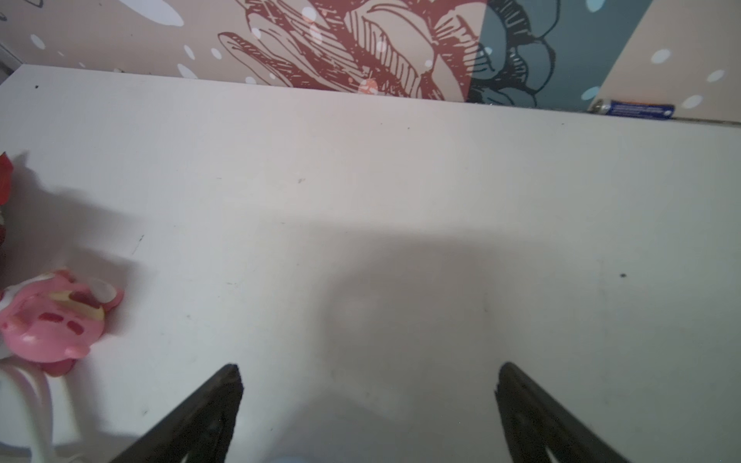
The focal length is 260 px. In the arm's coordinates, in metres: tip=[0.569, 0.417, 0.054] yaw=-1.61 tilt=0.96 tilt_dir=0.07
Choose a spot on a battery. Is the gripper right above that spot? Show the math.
Battery: pixel (633, 109)
Going straight down, the gripper lands at: (378, 374)
Offset right in the picture ~ 0.183 m
Offset up in the picture ~ 0.152 m
Picture right, in the arm's axes = (cos(yaw), sin(yaw)) = (cos(-1.61), sin(-1.61)) = (-0.039, -0.999)
Picture up, in the arm's axes = (-sin(yaw), cos(yaw)) = (0.999, -0.039)
Move = offset right * picture right + offset up * picture up = 0.183 * (-0.039, -0.999) + 0.152 * (0.999, -0.039) = (0.145, -0.189) m
Target = tip + move = (0.569, 0.417) + (0.145, -0.189) = (0.714, 0.228) m
Length of the move = sqrt(0.145**2 + (-0.189)**2) = 0.238 m
Lined up (within 0.02 m)? 0.238 >= 0.02, so no
